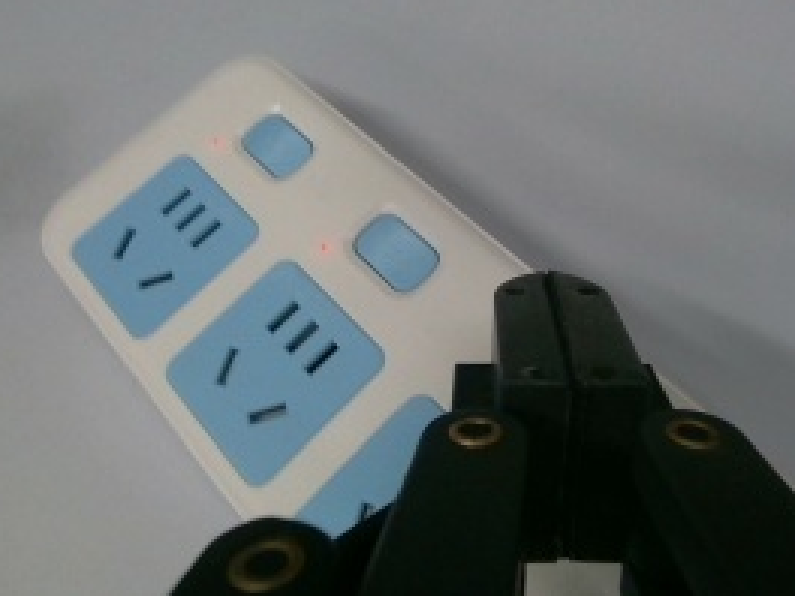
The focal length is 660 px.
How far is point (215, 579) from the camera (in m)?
0.06
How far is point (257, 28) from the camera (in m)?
0.21
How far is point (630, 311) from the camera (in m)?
0.15
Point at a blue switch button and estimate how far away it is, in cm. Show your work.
Position in the image: (392, 248)
Edge pixels: (377, 271), (415, 233)
Size in pixels = sqrt((415 - 377)^2 + (271 - 233)^2) = 54 px
Real size: about 1.1 cm
Depth = focal length * real size / size in pixels = 660 * 1.1 / 54 = 13.4 cm
